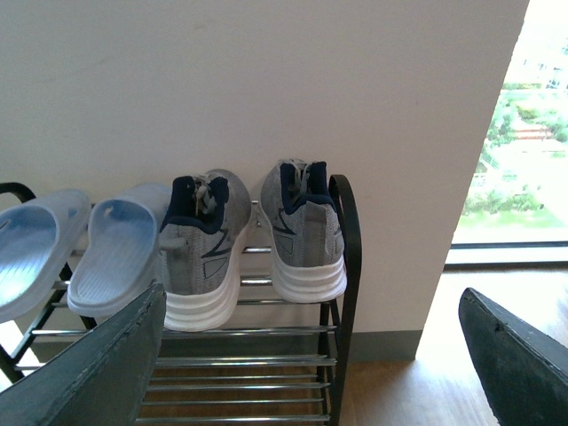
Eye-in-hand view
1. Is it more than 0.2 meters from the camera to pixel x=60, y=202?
Yes
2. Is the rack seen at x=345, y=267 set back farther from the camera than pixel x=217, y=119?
No
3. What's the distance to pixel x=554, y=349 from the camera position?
Pixel x=554, y=349 sits about 7.3 centimeters away.
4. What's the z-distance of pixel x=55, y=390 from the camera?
About 6.2 centimeters from the camera.
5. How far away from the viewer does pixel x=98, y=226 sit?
45.9 centimeters.
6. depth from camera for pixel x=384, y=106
I'd say 50.2 centimeters.
